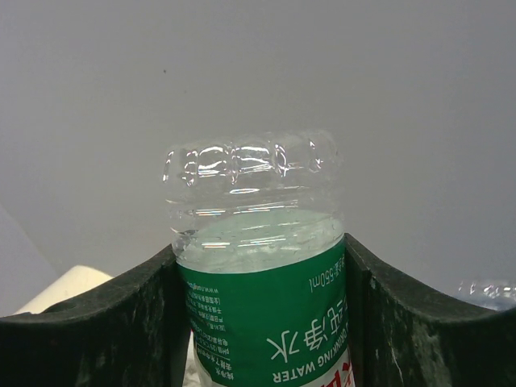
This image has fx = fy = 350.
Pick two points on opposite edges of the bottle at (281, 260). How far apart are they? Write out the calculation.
Real size ≈ 4.9 cm
Opposite edges: (179, 267), (343, 257)
Size in the image = √((343 − 179)² + (267 − 257)²) = 164 px
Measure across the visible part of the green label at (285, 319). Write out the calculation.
Real size ≈ 4.7 cm
Opposite edges: (195, 334), (346, 309)
Size in the image = √((346 − 195)² + (334 − 309)²) = 153 px
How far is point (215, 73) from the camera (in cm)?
39.9
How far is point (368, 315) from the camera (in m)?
0.090
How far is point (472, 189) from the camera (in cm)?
37.4
